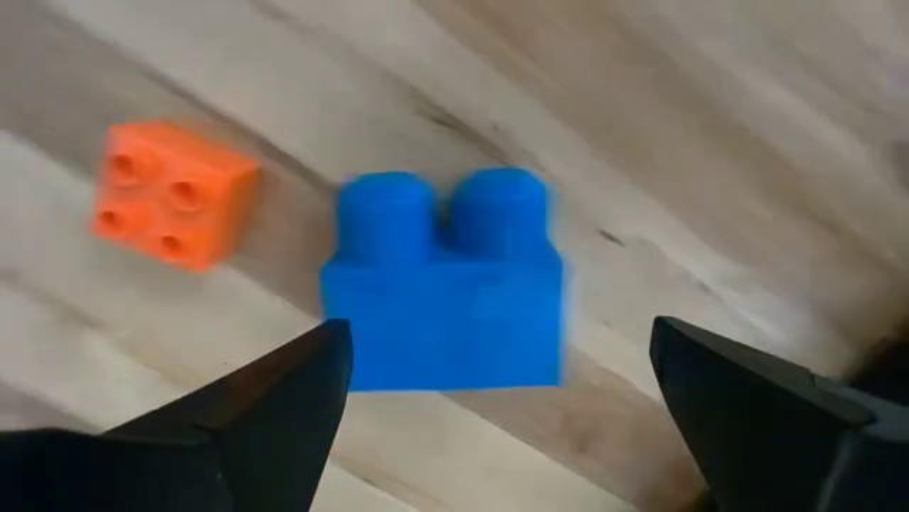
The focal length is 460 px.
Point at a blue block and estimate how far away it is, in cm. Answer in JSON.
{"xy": [443, 300], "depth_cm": 12.5}
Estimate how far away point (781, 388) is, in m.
0.068
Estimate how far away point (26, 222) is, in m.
0.145
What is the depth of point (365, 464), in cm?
18.3
